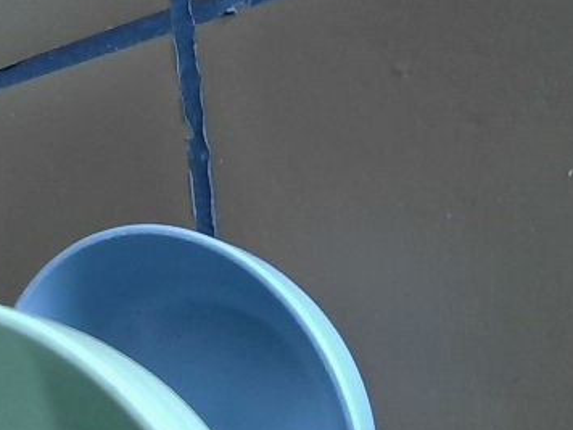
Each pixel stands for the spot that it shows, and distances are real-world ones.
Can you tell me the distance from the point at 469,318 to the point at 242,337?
0.242ft

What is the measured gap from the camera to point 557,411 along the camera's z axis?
0.745 feet

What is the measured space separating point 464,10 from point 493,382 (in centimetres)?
11.5

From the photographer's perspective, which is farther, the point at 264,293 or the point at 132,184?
the point at 132,184

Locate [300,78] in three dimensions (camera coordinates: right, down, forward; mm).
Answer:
(5, -48, 264)

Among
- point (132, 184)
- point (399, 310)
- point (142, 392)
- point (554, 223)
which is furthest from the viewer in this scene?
point (132, 184)

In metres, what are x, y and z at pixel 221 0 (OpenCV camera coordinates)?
(-0.024, -0.081, 0.278)

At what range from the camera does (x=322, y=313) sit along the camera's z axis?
0.839 feet

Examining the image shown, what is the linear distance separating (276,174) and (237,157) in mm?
17

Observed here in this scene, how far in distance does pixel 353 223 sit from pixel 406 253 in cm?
2.1

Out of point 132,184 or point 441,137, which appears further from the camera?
point 132,184

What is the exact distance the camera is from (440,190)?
24.2 centimetres

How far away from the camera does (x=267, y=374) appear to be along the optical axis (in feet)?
0.828

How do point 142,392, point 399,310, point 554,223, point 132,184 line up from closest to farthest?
point 142,392 → point 554,223 → point 399,310 → point 132,184

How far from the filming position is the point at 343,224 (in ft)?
0.840

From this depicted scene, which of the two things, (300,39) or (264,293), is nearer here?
(264,293)

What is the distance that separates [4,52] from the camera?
32.8cm

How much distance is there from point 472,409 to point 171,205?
0.130m

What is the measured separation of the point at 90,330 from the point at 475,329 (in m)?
0.129

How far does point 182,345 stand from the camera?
26.3 cm

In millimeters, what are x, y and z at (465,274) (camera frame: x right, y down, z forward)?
(55, 18, 239)

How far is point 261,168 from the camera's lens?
10.62 inches

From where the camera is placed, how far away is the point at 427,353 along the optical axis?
0.244 m
